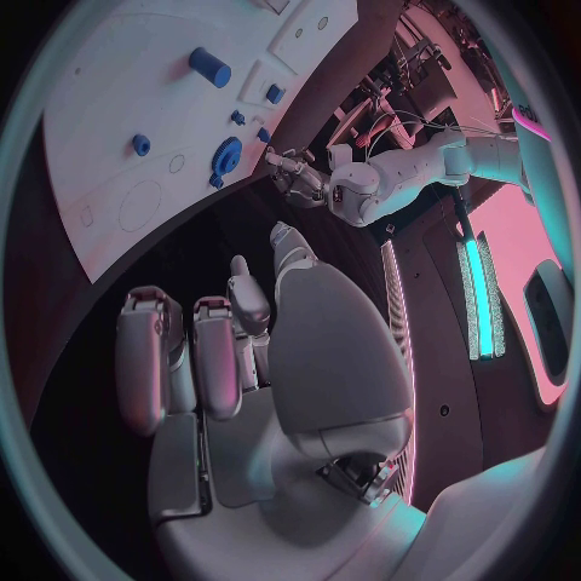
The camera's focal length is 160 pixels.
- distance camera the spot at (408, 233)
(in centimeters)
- 212.5 centimeters
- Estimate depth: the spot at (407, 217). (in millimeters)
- 2183 millimeters
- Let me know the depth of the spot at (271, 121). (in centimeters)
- 26.4 centimeters
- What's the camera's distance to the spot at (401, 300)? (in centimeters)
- 162.2 centimeters
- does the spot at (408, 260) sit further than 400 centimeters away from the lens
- No
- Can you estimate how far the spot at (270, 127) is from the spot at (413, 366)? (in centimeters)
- 164.2 centimeters
